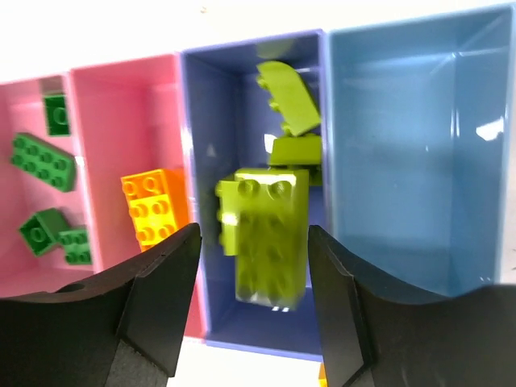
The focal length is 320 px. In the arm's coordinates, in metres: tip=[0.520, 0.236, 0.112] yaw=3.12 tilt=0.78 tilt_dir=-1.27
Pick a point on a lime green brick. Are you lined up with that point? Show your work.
Lime green brick: at (291, 151)
Going straight down, the gripper lands at: (263, 223)
Gap right in the image ~ 0.005 m
Gap up in the image ~ 0.037 m
Image right, in the arm's axes = (cos(yaw), sin(yaw)) = (cos(3.12), sin(3.12)) = (-1.000, 0.022)
Image up, in the arm's axes = (-sin(yaw), cos(yaw)) = (-0.022, -1.000)
Move = gap right * image right + gap up * image up = 0.005 * (-1.000, 0.022) + 0.037 * (-0.022, -1.000) = (-0.006, -0.037) m
Goal = tip + move = (0.520, 0.236) + (-0.006, -0.037) = (0.514, 0.199) m
Length of the move = sqrt((-0.006)**2 + (-0.037)**2) = 0.037 m
Lined up (within 0.02 m)? 0.037 >= 0.02, so no
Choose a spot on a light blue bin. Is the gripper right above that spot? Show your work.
Light blue bin: at (420, 89)
Going straight down, the gripper lands at: (263, 223)
Gap right in the image ~ 0.079 m
Gap up in the image ~ 0.076 m
Image right, in the arm's axes = (cos(yaw), sin(yaw)) = (cos(3.12), sin(3.12)) = (-1.000, 0.022)
Image up, in the arm's axes = (-sin(yaw), cos(yaw)) = (-0.022, -1.000)
Move = gap right * image right + gap up * image up = 0.079 * (-1.000, 0.022) + 0.076 * (-0.022, -1.000) = (-0.081, -0.074) m
Goal = tip + move = (0.520, 0.236) + (-0.081, -0.074) = (0.439, 0.162) m
Length of the move = sqrt((-0.081)**2 + (-0.074)**2) = 0.110 m
Lined up (within 0.02 m)? 0.110 >= 0.02, so no
